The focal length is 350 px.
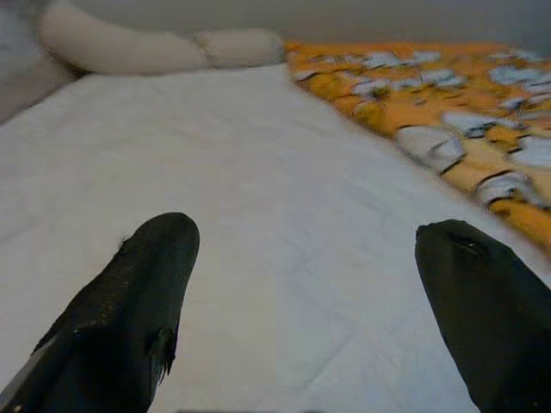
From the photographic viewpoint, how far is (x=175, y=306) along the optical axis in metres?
0.084

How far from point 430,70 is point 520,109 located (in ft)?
0.997

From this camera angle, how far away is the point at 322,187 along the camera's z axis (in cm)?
50.7

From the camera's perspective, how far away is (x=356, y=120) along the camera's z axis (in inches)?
27.90

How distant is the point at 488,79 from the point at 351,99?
0.414m

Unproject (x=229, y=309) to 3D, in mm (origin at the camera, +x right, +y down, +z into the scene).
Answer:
(-47, 97, 332)

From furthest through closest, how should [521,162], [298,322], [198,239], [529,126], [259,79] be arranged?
[259,79] > [529,126] > [521,162] > [298,322] > [198,239]

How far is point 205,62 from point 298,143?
60.3cm

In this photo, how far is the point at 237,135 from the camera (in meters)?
0.660

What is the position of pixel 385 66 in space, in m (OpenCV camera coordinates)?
(0.306, -0.403, 1.002)

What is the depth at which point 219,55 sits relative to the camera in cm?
106.3

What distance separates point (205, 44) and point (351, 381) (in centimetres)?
105.6

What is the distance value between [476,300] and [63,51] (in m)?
1.200

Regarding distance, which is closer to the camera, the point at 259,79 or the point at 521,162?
the point at 521,162

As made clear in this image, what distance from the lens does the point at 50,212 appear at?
0.456m

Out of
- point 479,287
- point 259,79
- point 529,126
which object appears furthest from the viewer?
point 259,79

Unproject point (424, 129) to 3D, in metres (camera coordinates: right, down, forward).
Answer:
(0.235, -0.126, 0.566)

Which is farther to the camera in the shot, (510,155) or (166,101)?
(166,101)

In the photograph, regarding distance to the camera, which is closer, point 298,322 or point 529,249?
point 298,322

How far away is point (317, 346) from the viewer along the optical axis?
30.2cm

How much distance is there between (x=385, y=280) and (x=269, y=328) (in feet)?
0.426

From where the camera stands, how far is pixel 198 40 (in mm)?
1086

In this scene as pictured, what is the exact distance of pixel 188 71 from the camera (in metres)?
1.013
